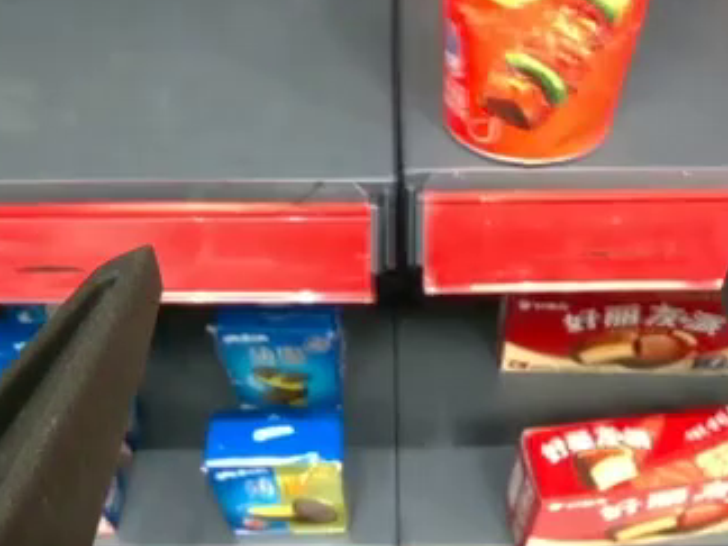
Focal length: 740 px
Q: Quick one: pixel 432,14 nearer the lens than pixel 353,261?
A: No
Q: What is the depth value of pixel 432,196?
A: 277 mm
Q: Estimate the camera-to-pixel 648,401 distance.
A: 593 mm
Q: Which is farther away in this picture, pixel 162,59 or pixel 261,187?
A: Pixel 162,59
